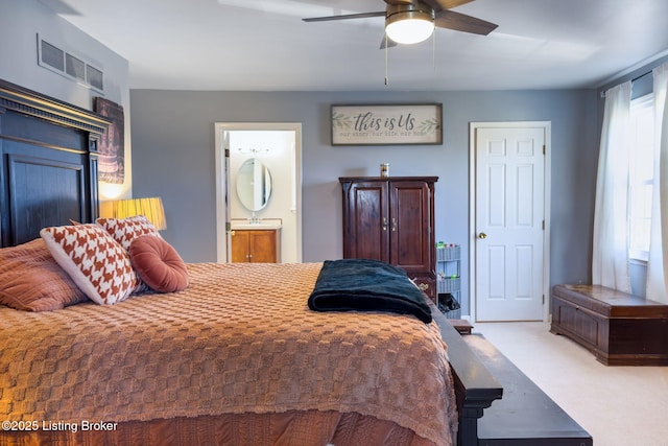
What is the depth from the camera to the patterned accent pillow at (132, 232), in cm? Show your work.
Edge pixels: (96, 221), (160, 235)
Physical span across the view ~ 34.8 cm
Span in pixels = sqrt((160 - 96)**2 + (235 - 221)**2) = 66 px
Focal length ~ 410 px
Distance from the camera = focal length * physical span / span in pixels = 410 * 34.8 / 66 = 216.2 cm
